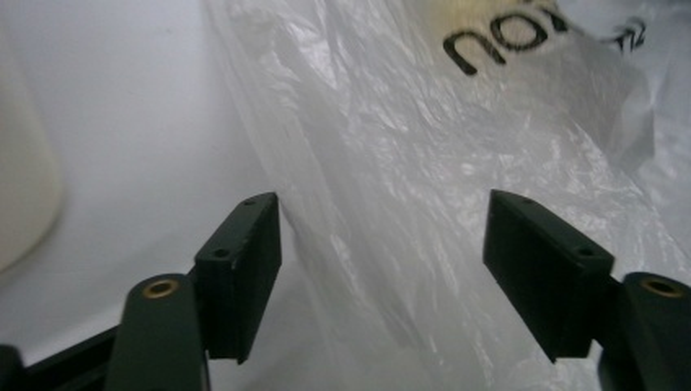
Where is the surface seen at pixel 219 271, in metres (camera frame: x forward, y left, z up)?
(0.066, 0.024, -0.014)

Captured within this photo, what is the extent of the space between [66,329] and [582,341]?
0.136 m

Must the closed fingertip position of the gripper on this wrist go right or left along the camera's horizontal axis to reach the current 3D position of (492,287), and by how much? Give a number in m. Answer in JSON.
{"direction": "right", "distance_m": 0.046}

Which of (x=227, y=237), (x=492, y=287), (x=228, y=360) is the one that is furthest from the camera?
(x=492, y=287)

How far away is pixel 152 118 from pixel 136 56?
4.7 cm

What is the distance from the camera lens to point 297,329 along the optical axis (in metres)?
0.115

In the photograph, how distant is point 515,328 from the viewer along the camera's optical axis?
0.409 ft

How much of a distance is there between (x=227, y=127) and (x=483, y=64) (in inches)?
6.30

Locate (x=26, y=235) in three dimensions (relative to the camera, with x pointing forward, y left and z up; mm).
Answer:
(107, 97, -12)

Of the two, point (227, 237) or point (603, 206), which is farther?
point (603, 206)

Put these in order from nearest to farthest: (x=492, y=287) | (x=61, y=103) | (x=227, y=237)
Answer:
(x=227, y=237) < (x=492, y=287) < (x=61, y=103)

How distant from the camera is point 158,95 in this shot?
0.166 metres

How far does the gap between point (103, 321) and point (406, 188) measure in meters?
0.116

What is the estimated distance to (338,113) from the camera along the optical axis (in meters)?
0.171

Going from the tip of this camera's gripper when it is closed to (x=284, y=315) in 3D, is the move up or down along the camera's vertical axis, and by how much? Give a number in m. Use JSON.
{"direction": "down", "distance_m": 0.032}

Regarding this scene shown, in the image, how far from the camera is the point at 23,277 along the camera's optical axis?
4.40 inches

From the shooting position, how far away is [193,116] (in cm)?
16.2

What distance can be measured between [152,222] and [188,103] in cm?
6.5

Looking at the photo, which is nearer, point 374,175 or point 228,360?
point 228,360

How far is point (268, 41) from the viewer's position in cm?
19.4

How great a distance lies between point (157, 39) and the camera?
0.190 metres

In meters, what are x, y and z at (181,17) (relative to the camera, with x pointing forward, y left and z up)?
(0.205, 0.096, 0.105)

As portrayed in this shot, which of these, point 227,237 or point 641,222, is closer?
point 227,237

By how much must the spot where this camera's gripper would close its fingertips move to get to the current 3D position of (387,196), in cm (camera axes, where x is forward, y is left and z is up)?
(3.0, -0.7, 0.7)

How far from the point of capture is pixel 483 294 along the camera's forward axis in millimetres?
130

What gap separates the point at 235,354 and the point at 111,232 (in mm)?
84

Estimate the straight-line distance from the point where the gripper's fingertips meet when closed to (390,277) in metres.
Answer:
0.027
